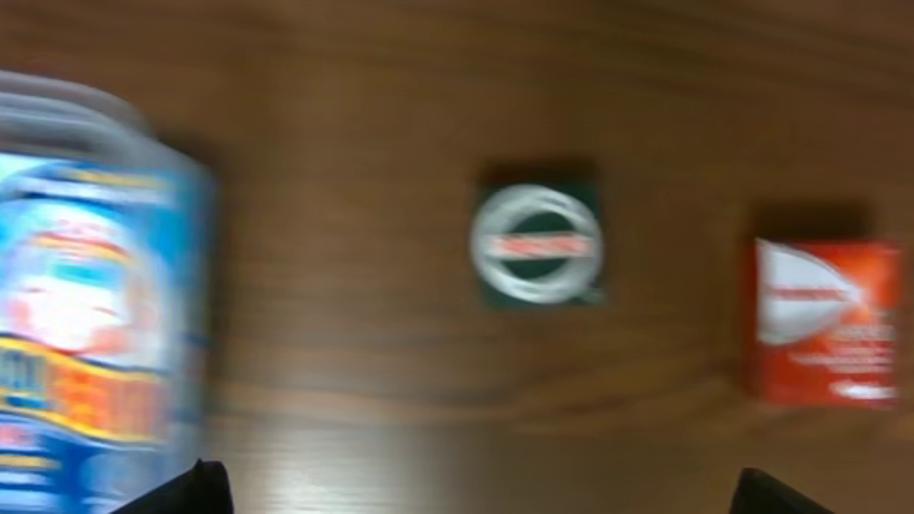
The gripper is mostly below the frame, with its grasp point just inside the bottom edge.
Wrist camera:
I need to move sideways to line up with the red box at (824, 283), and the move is 6.9 inches right.
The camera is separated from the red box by 11.1 inches.
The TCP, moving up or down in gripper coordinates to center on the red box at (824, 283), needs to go 1.4 inches down.
